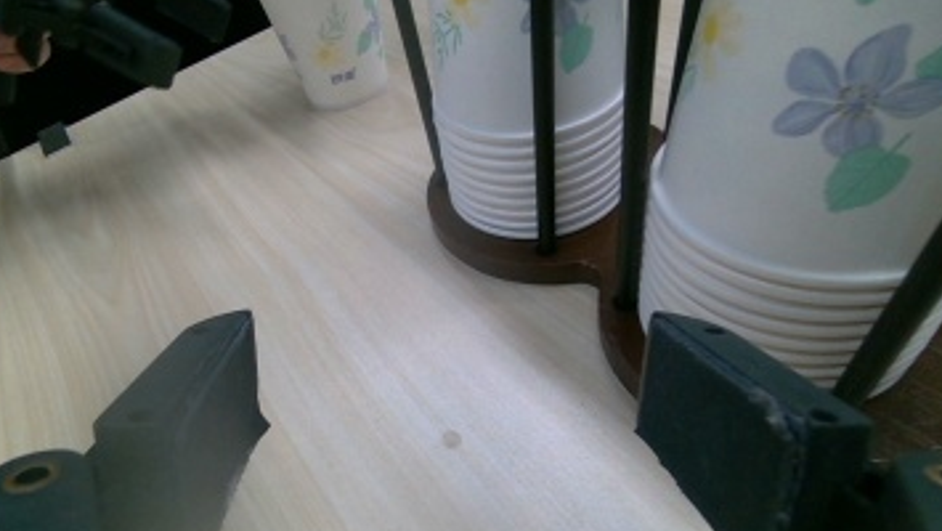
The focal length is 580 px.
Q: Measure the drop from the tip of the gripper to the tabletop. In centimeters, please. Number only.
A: 7.9
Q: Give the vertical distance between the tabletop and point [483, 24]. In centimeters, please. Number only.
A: 9.3
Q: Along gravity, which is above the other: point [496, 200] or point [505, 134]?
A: point [505, 134]
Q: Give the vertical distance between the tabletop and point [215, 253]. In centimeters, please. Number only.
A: 0.0
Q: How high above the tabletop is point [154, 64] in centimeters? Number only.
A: 7.6
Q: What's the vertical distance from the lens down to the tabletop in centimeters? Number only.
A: 16.6
